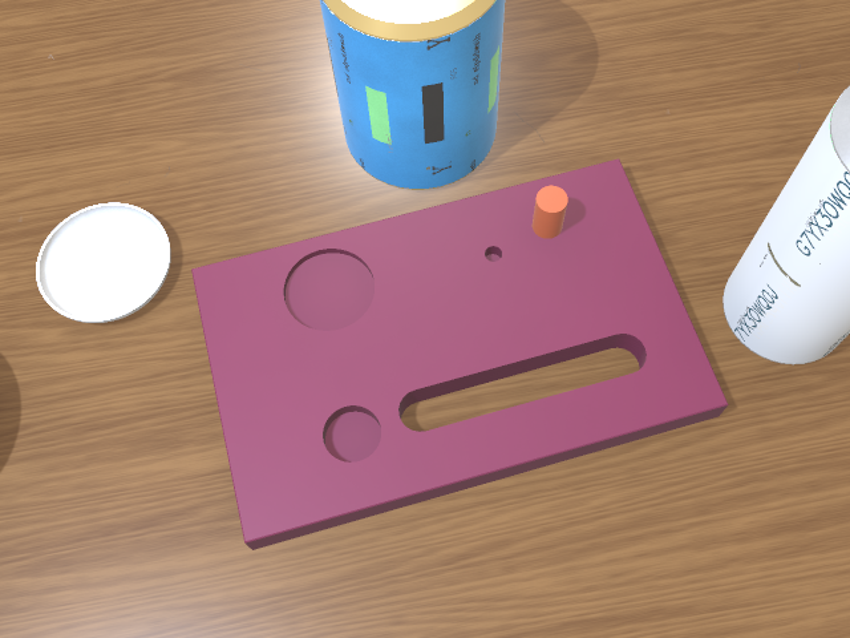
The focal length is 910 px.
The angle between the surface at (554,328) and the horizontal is 0°.
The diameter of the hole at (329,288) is 1.6 inches.
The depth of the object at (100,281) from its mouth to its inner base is 0.3 inches.
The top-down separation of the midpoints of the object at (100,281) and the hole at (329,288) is 4.2 inches.
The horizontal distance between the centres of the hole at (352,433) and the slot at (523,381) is 2.9 inches.
